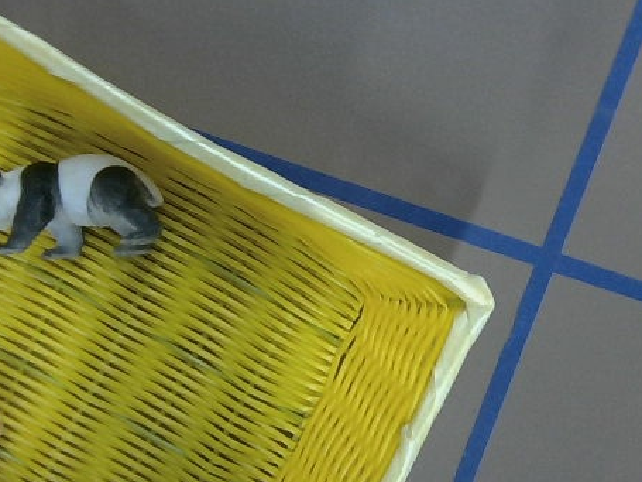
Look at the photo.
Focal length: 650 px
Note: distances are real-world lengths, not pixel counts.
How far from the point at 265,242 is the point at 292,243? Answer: ~0.013 meters
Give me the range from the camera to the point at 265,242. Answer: ~0.314 meters
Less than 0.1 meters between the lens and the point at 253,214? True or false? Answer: False
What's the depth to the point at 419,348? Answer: ~0.269 meters
